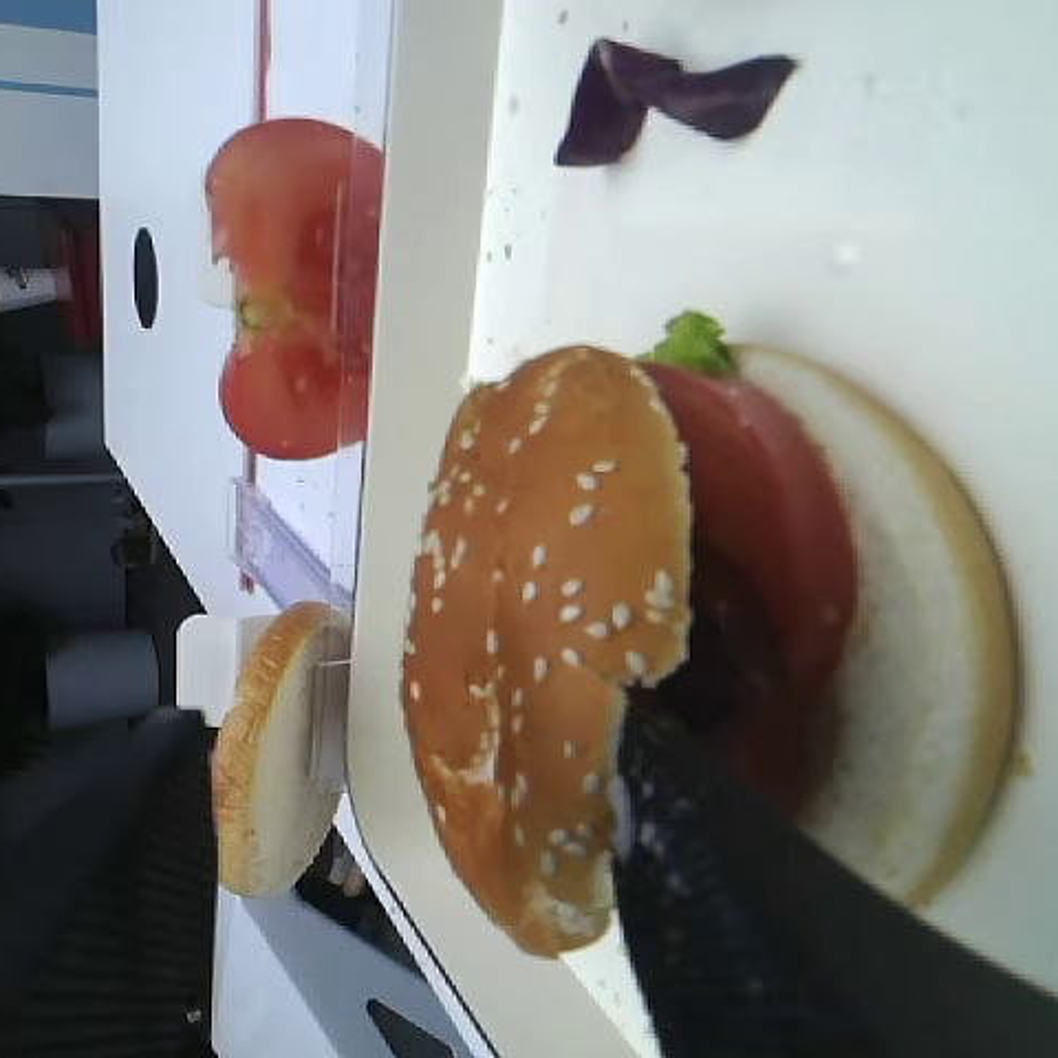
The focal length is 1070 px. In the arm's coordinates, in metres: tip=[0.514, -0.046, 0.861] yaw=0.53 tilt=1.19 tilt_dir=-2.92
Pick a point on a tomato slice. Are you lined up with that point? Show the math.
Tomato slice: pixel (787, 552)
Going straight down, the gripper lands at: (501, 780)
Gap right in the picture ≈ -0.012 m (as if seen from straight overhead; perspective puts the point's pixel right of the landing spot)
Gap up in the picture ≈ 0.022 m
Picture right, in the arm's axes = (cos(yaw), sin(yaw)) = (cos(0.53), sin(0.53)) = (0.863, 0.506)
Picture up, in the arm's axes = (-sin(yaw), cos(yaw)) = (-0.506, 0.863)
Move = gap right * picture right + gap up * picture up = -0.012 * (0.863, 0.506) + 0.022 * (-0.506, 0.863) = (-0.021, 0.013) m
Goal = tip + move = (0.514, -0.046) + (-0.021, 0.013) = (0.493, -0.033) m
Distance to move = sqrt((-0.021)^2 + 0.013^2) = 0.025 m
Lined up (within 0.02 m)? 0.025 >= 0.02, so no
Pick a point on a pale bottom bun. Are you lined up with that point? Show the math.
Pale bottom bun: pixel (940, 662)
Going straight down, the gripper lands at: (501, 780)
Gap right in the picture ≈ 0.004 m
Gap up in the picture ≈ 0.009 m
Picture right, in the arm's axes = (cos(yaw), sin(yaw)) = (cos(0.53), sin(0.53)) = (0.863, 0.506)
Picture up, in the arm's axes = (-sin(yaw), cos(yaw)) = (-0.506, 0.863)
Move = gap right * picture right + gap up * picture up = 0.004 * (0.863, 0.506) + 0.009 * (-0.506, 0.863) = (-0.001, 0.010) m
Goal = tip + move = (0.514, -0.046) + (-0.001, 0.010) = (0.513, -0.036) m
Distance to move = sqrt((-0.001)^2 + 0.010^2) = 0.010 m
Lined up (within 0.02 m)? 0.010 < 0.02, so yes
